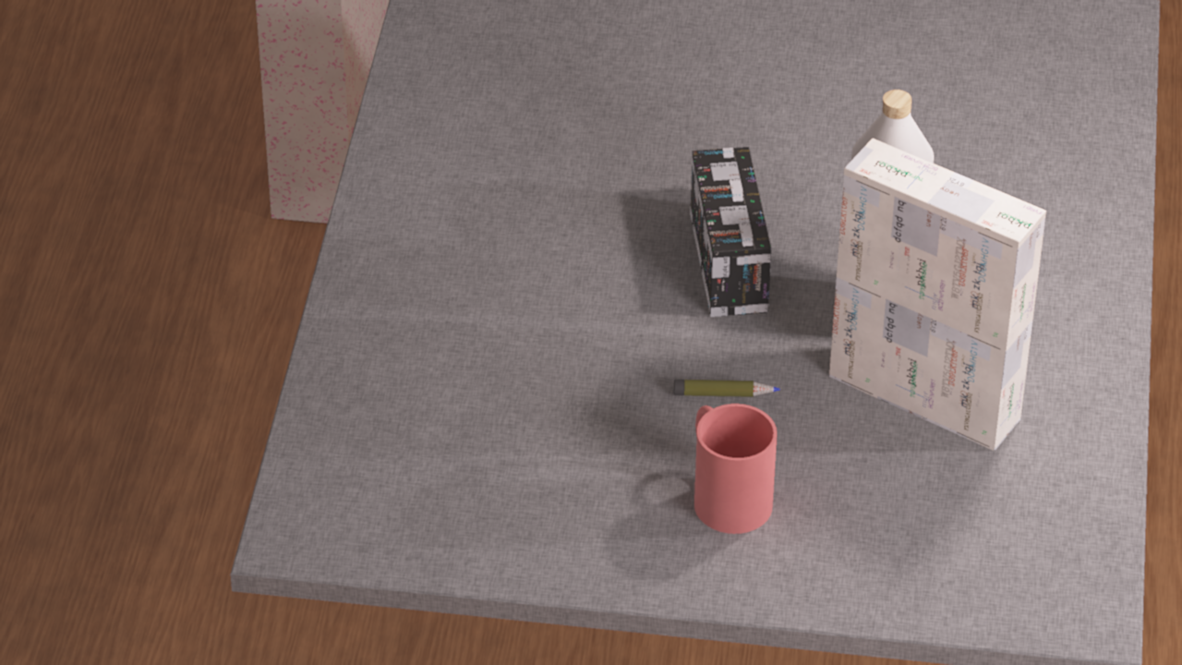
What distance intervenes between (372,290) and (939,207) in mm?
704

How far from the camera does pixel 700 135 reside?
14.044 ft

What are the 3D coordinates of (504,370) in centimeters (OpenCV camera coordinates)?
(-9.5, 4.2, 398.8)

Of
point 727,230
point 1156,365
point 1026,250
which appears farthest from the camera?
point 1156,365

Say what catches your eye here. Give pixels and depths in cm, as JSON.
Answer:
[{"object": "mug", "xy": [734, 467], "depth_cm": 374.3}]

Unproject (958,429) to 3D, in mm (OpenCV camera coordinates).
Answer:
(398, 104, 3913)

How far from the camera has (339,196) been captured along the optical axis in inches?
165.25

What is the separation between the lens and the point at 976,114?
14.147ft

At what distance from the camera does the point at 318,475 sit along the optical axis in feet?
12.694

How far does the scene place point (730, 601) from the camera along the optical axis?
374.0 centimetres

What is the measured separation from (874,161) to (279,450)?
71.1 centimetres

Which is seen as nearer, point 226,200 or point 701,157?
point 701,157

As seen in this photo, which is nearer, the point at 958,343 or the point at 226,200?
the point at 958,343

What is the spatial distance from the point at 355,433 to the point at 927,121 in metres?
0.841

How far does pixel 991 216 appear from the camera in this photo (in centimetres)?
372.0

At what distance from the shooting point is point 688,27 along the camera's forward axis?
4429 mm

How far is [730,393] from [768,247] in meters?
0.172

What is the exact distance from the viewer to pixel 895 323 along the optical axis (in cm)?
387.1
